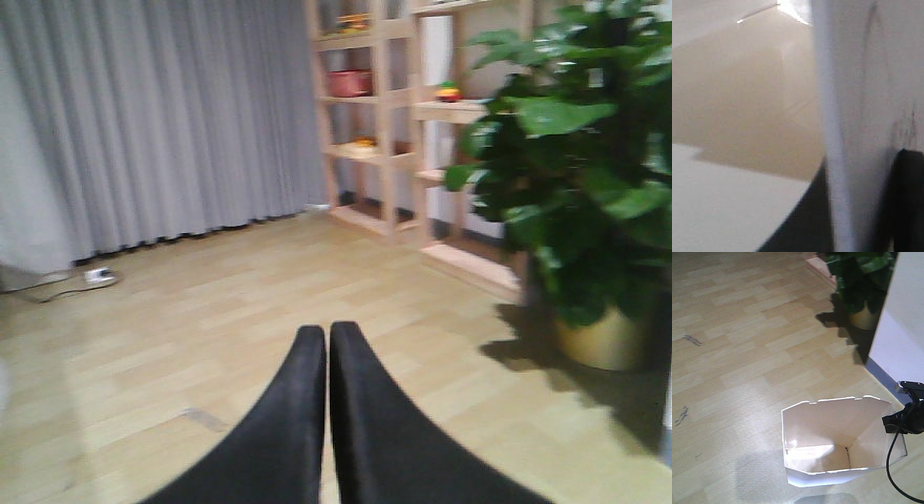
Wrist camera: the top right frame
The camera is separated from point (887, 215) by 4.4 in.
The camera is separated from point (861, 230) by 4.0 in.
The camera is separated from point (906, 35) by 4.1 in.
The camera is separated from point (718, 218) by 11.7 in.
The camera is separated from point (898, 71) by 4.1 in.
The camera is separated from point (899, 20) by 3.9 in.
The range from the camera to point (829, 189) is 3.8 in.
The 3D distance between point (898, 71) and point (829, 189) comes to 1.1 in.
